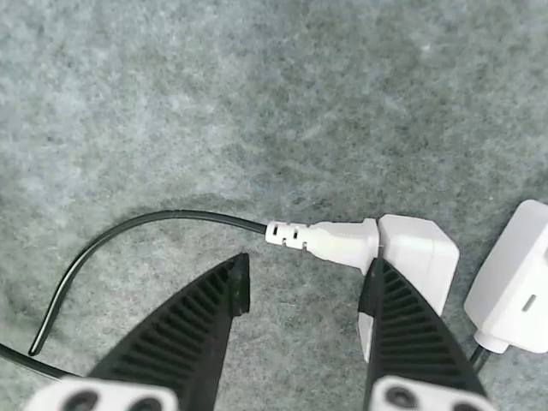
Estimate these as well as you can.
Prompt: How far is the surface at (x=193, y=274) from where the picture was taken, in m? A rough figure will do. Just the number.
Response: 0.15

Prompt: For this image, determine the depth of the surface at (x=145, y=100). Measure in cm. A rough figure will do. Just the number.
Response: 14

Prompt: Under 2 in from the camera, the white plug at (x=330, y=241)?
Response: No.

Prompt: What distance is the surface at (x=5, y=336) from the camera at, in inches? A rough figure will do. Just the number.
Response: 7

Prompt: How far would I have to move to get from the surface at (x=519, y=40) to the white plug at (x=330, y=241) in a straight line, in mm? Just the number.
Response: 89

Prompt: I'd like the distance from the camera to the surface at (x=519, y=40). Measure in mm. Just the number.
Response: 124

